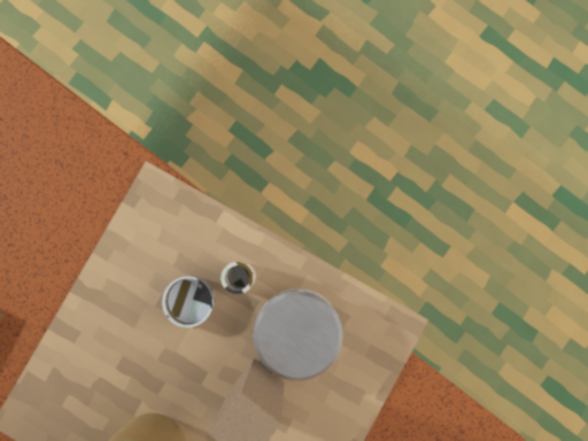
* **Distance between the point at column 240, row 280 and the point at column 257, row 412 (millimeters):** 155
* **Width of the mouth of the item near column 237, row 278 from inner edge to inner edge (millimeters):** 24
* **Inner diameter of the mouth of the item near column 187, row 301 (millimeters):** 46
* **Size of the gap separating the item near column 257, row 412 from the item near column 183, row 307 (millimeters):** 62
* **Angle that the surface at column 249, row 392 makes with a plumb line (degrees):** 1
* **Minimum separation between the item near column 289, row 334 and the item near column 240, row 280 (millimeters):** 22
